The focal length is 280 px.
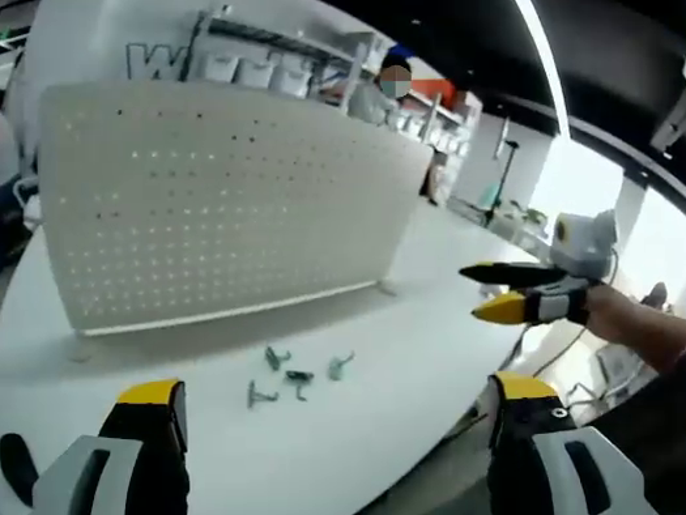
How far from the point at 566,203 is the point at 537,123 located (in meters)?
1.69

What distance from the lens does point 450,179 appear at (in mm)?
4880

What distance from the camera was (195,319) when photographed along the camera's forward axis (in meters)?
0.42

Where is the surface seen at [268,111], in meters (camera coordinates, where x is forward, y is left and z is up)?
(0.327, 0.099, 0.195)

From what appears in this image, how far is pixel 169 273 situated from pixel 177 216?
0.306 ft

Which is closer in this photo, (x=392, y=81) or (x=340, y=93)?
(x=392, y=81)

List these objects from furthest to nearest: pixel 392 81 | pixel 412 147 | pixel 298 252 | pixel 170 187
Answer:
pixel 392 81, pixel 412 147, pixel 298 252, pixel 170 187

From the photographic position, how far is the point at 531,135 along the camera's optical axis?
422.5 cm

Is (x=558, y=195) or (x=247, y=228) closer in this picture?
(x=247, y=228)

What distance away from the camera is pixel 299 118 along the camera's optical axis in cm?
36.2

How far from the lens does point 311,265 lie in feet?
1.78

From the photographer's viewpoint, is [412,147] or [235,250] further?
[412,147]

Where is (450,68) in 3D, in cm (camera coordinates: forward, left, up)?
(347.9, -176.0, 301.8)

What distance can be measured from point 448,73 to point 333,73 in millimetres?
2347

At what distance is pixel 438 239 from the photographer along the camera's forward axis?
4.057ft

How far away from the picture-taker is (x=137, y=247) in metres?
0.30

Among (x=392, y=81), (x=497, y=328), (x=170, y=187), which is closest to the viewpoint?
(x=170, y=187)

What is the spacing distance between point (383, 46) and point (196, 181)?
3.19 m

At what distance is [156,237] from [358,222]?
1.242 feet

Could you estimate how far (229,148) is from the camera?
1.058 ft

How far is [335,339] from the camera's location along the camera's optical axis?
1.645 feet

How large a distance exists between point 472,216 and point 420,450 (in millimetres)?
2158

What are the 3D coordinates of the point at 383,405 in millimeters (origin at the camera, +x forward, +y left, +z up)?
(392, -65, -234)
